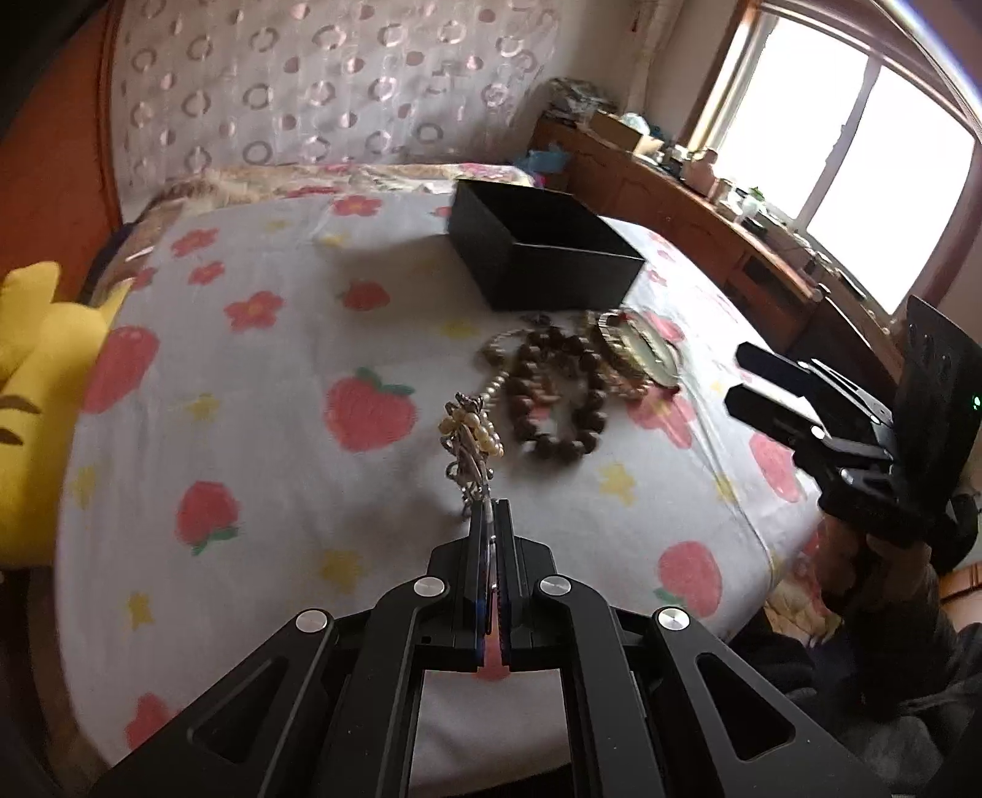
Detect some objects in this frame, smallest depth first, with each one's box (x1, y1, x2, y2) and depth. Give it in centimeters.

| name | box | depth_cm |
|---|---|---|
| brown wooden bead bracelet | [503, 326, 607, 462] | 21.4 |
| black box | [448, 180, 644, 311] | 22.2 |
| wooden cabinet | [532, 119, 820, 352] | 101.7 |
| cardboard box | [588, 111, 664, 156] | 140.9 |

